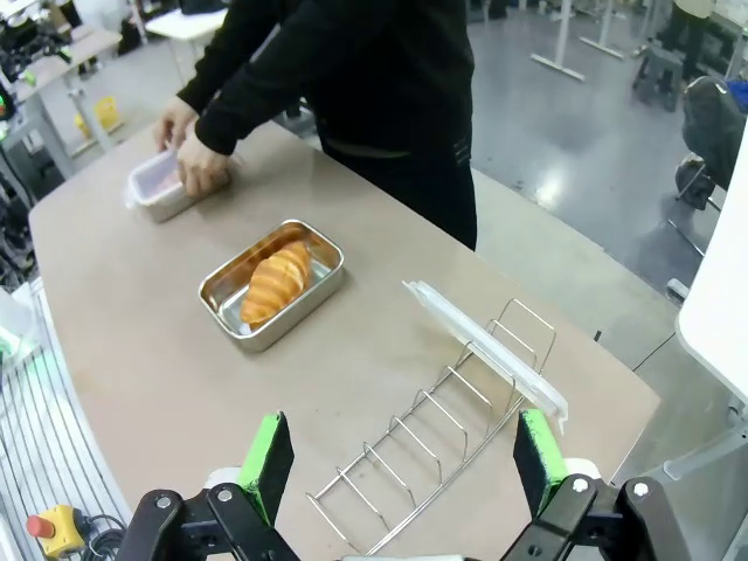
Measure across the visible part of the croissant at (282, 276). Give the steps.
Actual size ≈ 12.8 cm
Endpoints: (240, 311), (309, 255)
Size in the image = sqrt((309 - 240)^2 + (311 - 255)^2) = 89 px
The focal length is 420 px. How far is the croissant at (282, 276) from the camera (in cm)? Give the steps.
Distance = focal length * actual size / size in the image = 420 * 12.8 / 89 = 60.4 cm
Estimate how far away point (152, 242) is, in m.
0.686
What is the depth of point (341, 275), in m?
0.575
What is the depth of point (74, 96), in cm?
175.7
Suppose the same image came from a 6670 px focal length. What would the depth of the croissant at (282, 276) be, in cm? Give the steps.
Distance = focal length * actual size / size in the image = 6670 * 12.8 / 89 = 959.3 cm
